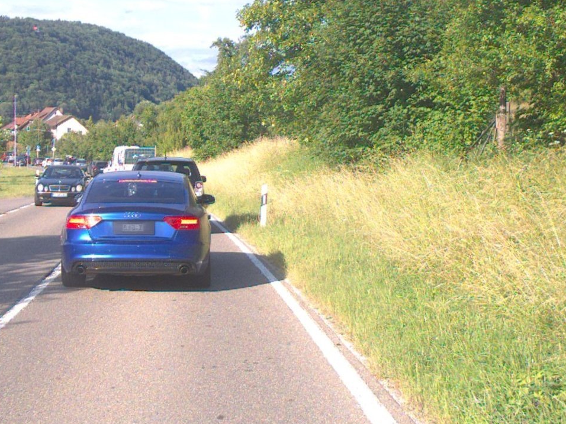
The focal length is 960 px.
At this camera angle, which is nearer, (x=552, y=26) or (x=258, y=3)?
(x=552, y=26)

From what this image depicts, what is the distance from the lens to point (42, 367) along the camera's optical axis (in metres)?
7.19

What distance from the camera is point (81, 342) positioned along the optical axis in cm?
820

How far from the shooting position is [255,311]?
394 inches

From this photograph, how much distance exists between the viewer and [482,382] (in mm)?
6435

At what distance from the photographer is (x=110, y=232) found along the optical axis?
1058 centimetres

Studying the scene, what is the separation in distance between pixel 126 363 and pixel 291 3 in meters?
28.7

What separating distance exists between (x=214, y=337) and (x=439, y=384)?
2.63 meters

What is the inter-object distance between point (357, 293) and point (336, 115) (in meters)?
21.0

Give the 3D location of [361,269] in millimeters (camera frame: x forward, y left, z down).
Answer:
(11585, -938, 659)

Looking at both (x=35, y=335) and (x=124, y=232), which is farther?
(x=124, y=232)

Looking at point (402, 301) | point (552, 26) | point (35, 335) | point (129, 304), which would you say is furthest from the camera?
point (552, 26)

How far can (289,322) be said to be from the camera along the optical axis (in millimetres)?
9293

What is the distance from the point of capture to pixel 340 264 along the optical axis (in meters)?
12.6

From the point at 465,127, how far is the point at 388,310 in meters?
18.8

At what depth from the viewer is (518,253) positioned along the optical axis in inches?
398

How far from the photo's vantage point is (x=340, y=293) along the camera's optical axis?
10513mm

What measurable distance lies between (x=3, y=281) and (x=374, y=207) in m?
7.18

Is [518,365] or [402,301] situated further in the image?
[402,301]

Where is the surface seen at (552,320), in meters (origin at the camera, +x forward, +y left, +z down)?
(8.23, -2.26, 0.87)

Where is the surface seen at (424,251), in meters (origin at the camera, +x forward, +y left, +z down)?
(12.08, -1.77, 0.46)

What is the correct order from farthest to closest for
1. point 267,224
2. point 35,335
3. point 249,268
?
point 267,224 > point 249,268 > point 35,335

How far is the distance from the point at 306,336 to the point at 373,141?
68.4 feet
